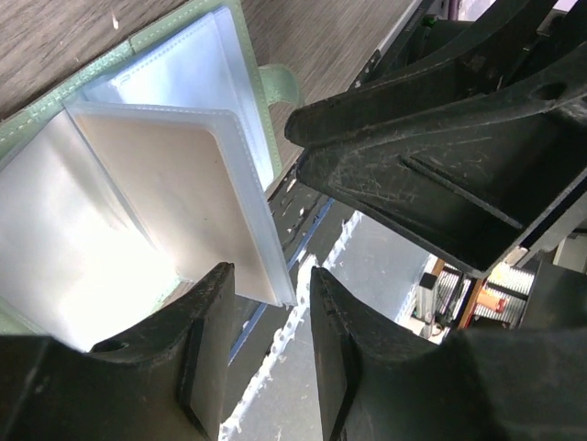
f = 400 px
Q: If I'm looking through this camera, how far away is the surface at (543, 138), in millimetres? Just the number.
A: 136
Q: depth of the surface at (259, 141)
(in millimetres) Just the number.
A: 206
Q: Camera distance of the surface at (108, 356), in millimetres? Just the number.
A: 64
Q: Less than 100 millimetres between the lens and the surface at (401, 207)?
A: No
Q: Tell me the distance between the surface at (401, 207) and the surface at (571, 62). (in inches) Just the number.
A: 2.6
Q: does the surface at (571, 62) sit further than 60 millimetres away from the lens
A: Yes
